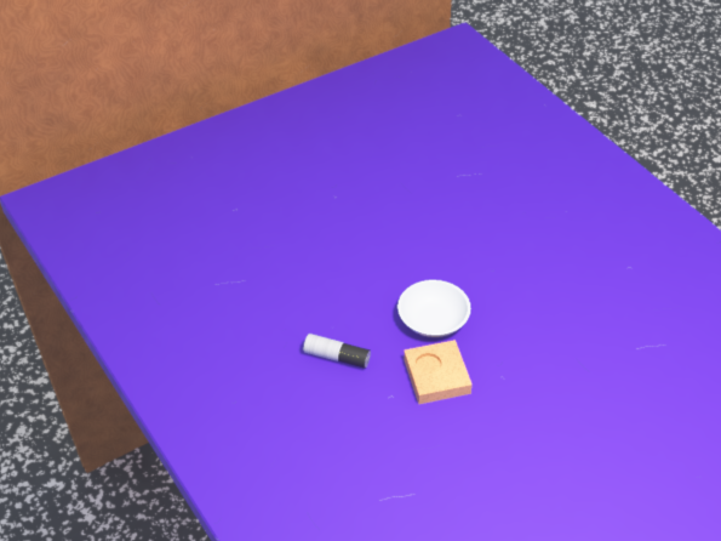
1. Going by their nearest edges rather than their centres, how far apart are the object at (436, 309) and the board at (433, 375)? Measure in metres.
0.008
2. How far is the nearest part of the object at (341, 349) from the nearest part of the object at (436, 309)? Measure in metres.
0.050
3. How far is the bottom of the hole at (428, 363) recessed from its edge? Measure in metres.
0.005
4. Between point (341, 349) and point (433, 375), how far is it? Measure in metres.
0.103
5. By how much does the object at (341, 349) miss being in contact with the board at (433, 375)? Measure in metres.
0.036
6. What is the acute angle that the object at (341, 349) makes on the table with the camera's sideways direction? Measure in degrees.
20
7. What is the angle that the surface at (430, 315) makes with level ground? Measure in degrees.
0
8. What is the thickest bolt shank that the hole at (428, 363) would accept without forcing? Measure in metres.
0.028
